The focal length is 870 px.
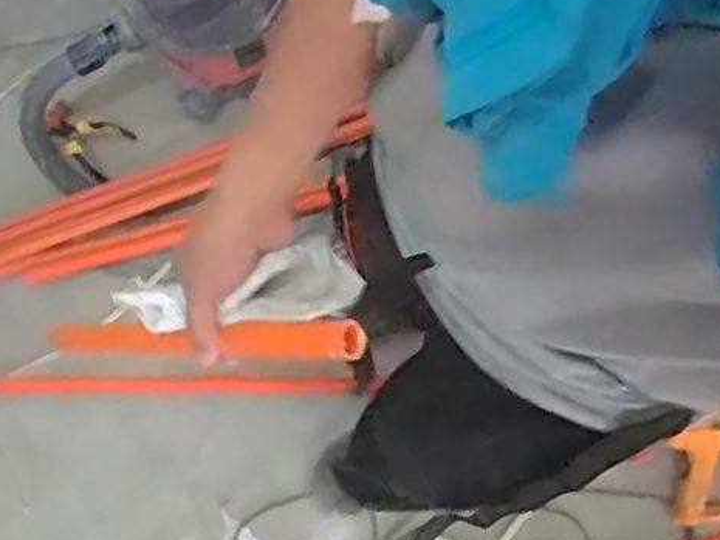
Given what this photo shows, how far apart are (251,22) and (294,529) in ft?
2.714

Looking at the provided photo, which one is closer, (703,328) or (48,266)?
(703,328)

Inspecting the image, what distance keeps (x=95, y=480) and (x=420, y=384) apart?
601 mm

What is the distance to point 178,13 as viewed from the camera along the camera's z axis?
4.124ft

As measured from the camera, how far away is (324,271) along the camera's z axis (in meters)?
0.663

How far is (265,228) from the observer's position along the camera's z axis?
592mm

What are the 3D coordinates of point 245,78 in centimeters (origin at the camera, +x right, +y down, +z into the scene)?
(-20.1, -33.6, 151.8)

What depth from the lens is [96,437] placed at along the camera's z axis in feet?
4.442

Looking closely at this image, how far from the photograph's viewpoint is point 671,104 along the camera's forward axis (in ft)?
0.987

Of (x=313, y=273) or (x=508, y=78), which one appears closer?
(x=508, y=78)

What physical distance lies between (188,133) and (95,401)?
0.505 metres

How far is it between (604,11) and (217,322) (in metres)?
0.420

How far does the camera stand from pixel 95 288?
152.5 cm

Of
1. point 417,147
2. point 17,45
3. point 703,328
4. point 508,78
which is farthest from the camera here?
point 17,45

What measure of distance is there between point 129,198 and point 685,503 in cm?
108.0

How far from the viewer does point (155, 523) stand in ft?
4.309

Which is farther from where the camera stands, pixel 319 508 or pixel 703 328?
pixel 319 508

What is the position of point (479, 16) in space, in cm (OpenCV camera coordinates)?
(3.5, -7.5, 26.3)

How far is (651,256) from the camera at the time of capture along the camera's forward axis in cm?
37.1

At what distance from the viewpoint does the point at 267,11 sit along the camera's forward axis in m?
1.324

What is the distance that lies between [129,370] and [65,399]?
0.374ft

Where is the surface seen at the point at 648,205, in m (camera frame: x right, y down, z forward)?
(0.110, -0.025, 0.346)

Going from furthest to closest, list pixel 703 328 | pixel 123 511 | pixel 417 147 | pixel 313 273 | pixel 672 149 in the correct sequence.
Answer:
pixel 123 511, pixel 313 273, pixel 417 147, pixel 703 328, pixel 672 149
